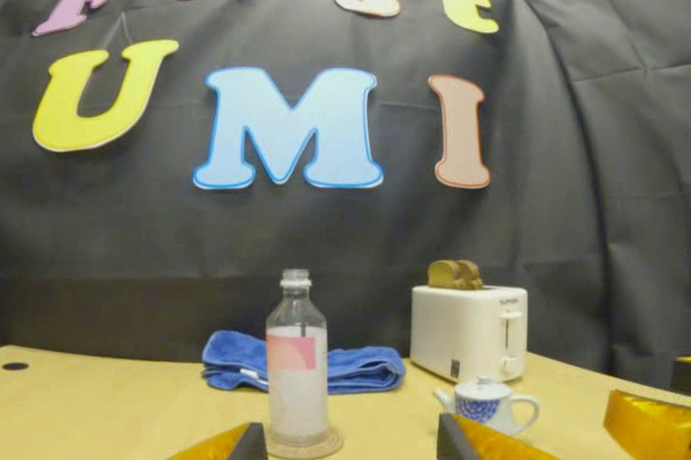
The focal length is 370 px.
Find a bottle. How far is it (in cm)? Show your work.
Pixel: (294, 323)
Edges: (267, 358), (326, 356)
Size in the image = sqrt((326 - 267)**2 + (358 - 356)**2) = 59 px
Actual size ~ 5.9 cm
Distance from the camera = focal length * actual size / size in the image = 370 * 5.9 / 59 = 37.0 cm
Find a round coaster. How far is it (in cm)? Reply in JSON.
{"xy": [294, 453], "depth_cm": 33.2}
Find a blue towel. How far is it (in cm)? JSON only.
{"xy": [367, 369], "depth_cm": 54.9}
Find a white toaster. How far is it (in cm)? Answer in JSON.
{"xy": [468, 323], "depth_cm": 53.4}
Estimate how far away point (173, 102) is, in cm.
65.3
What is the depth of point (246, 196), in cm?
66.2
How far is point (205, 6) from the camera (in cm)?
67.5
